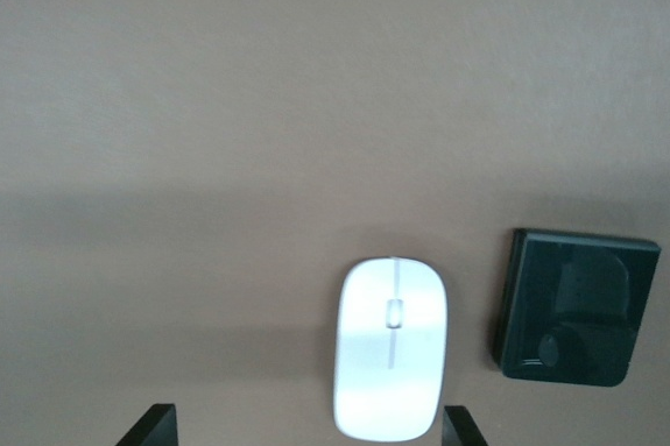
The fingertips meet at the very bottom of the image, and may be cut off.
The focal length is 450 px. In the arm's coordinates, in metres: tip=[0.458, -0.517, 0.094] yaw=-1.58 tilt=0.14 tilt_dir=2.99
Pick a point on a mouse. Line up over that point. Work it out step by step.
Mouse: at (389, 358)
Spot straight below the gripper: (323, 329)
Gap right in the picture ≈ 0.036 m
Gap up in the picture ≈ -0.008 m
Picture right, in the arm's axes = (cos(yaw), sin(yaw)) = (cos(-1.58), sin(-1.58)) = (-0.009, -1.000)
Picture up, in the arm's axes = (-sin(yaw), cos(yaw)) = (1.000, -0.009)
Move = gap right × picture right + gap up × picture up = 0.036 × (-0.009, -1.000) + (-0.008) × (1.000, -0.009) = (-0.008, -0.036) m
Target = tip + move = (0.458, -0.517) + (-0.008, -0.036) = (0.450, -0.553) m
Length of the move = √((-0.008)² + (-0.036)²) = 0.037 m
Lined up before the move (within 0.02 m)? 0.037 ≥ 0.02, so no
